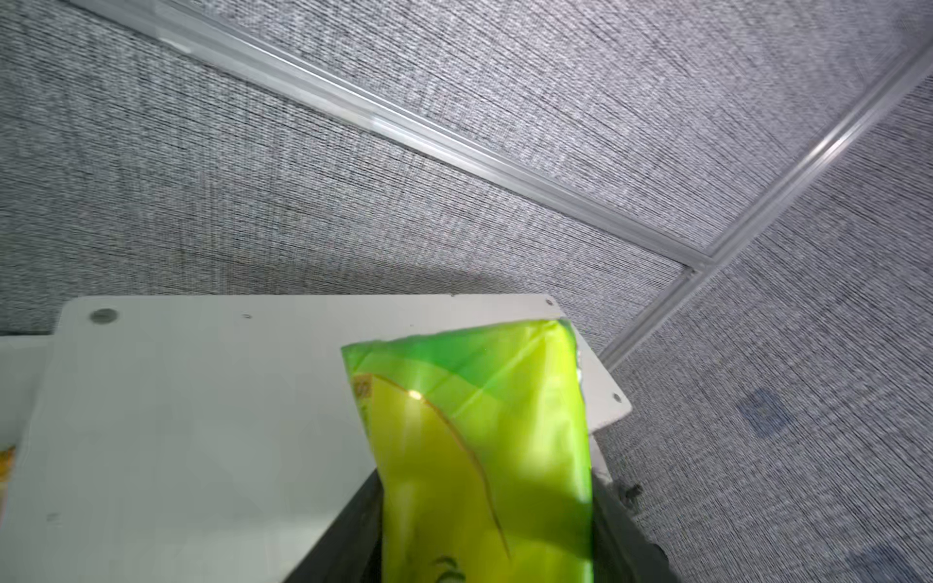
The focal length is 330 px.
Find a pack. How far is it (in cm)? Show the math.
Position in the image: (485, 445)
Edges: (379, 476), (588, 447)
Size in the image = √((588 − 379)² + (476 − 447)²) = 211 px
Physical size ≈ 4.7 cm
Distance = focal length × physical size ÷ size in the image = 330 × 4.7 ÷ 211 = 7.4 cm
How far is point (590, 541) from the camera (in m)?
0.077
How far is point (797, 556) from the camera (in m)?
0.527
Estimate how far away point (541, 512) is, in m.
0.070
